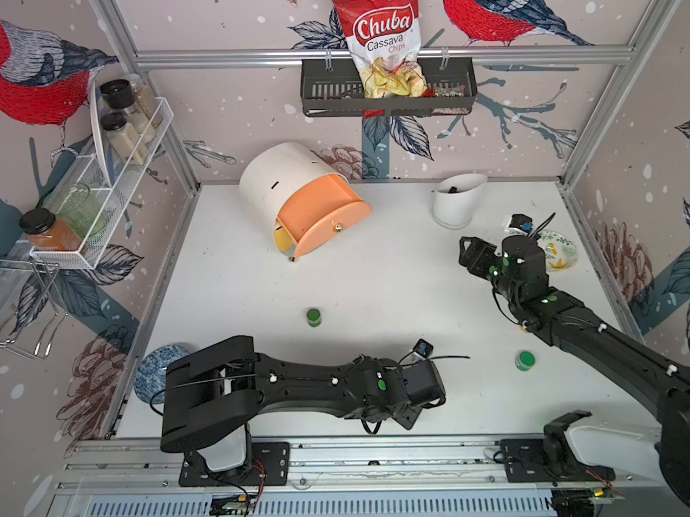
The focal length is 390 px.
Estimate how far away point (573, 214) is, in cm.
117.5
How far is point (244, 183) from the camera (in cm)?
95.3
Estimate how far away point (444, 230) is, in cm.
109.1
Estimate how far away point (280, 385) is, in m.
0.467
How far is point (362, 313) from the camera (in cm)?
95.1
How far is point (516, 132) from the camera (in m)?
1.176
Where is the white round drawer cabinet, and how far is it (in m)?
(271, 173), 0.947 m
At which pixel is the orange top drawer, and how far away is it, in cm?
(315, 211), 90.6 cm
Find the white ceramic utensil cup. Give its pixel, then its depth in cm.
(453, 199), 106.2 cm
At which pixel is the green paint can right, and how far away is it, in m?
(525, 360), 0.843 m
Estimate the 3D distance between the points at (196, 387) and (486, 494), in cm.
58.6
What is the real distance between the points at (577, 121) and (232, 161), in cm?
104.0
